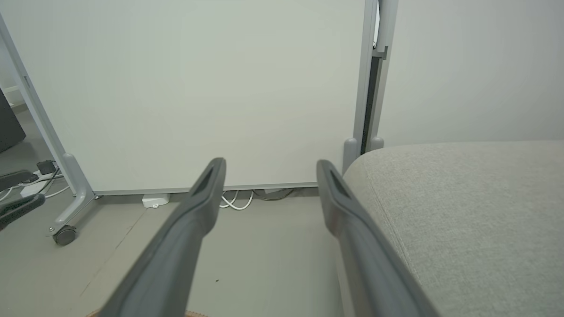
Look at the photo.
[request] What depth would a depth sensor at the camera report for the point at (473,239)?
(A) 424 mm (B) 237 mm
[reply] (B) 237 mm
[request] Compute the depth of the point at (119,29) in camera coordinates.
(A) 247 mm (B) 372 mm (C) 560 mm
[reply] (C) 560 mm
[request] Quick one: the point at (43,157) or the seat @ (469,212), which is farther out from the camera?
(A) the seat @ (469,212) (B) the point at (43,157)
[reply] (B) the point at (43,157)
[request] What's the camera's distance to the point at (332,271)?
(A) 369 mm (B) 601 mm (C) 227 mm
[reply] (B) 601 mm
